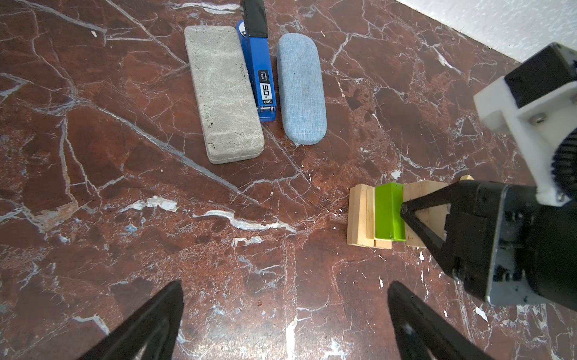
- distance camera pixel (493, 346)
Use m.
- 0.313 m
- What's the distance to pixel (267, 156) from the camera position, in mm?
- 277 mm
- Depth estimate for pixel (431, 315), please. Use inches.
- 2.8 in
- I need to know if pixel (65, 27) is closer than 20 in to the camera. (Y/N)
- Y
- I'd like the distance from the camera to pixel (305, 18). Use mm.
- 351 mm
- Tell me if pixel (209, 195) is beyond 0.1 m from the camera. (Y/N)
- Y
